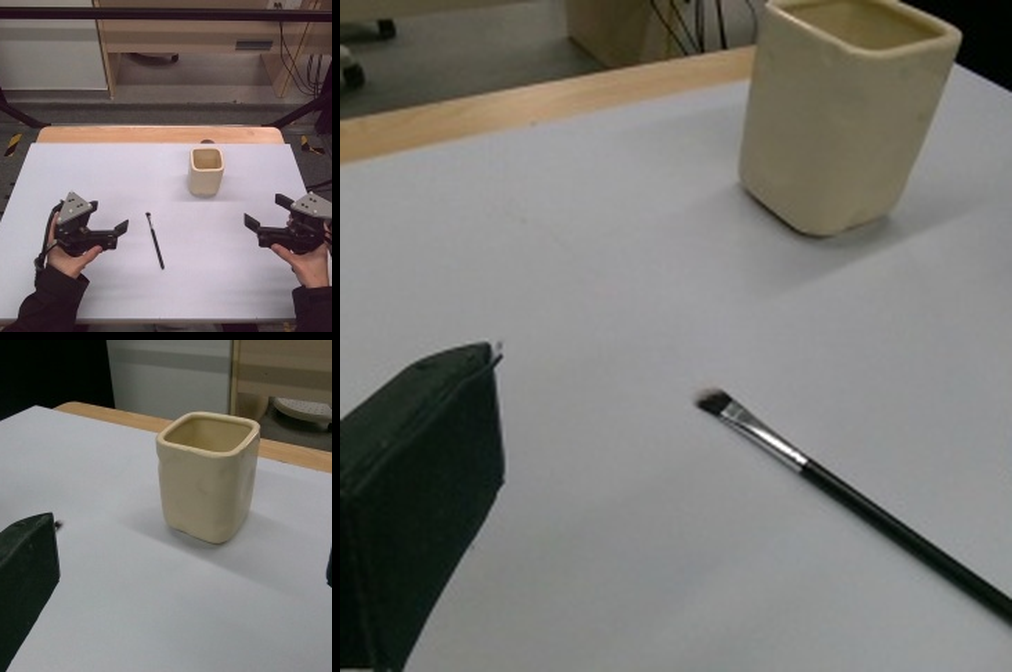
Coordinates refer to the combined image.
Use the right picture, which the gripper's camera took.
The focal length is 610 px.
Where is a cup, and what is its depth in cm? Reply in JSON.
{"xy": [845, 105], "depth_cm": 28.4}
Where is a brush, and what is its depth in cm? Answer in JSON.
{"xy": [831, 486], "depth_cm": 23.3}
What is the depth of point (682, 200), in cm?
36.3
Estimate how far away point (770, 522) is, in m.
0.22
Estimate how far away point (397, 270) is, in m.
0.30
